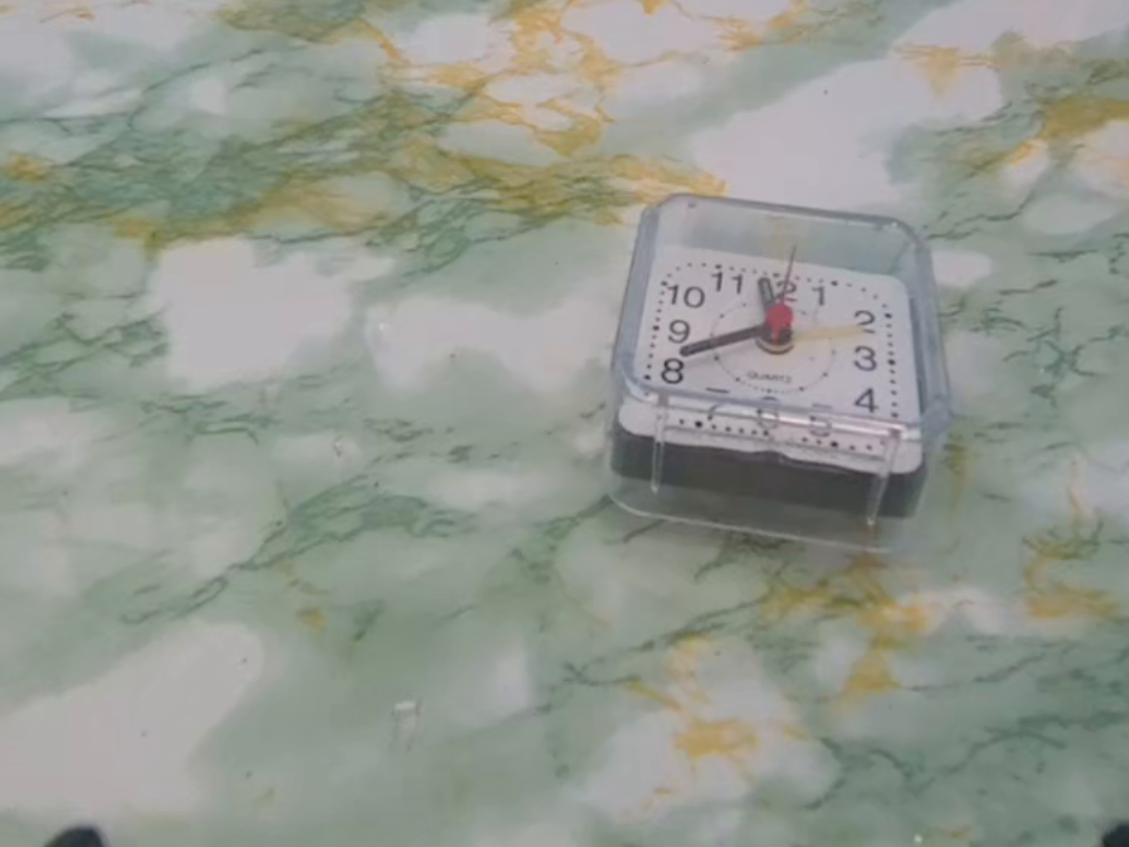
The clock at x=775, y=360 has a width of 6 cm.
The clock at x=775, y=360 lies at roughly 19 cm from the camera.
